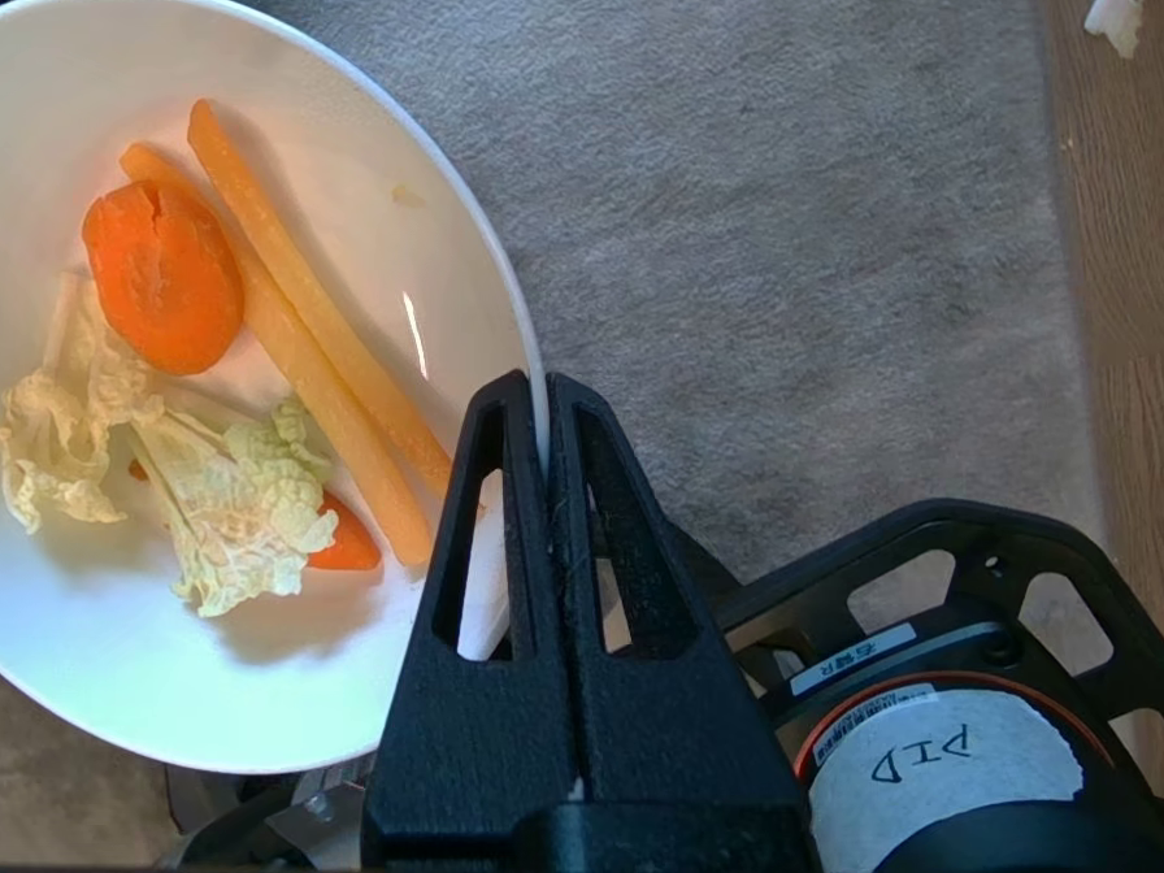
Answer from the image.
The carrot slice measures 27 millimetres across.
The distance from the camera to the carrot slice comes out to 149 millimetres.
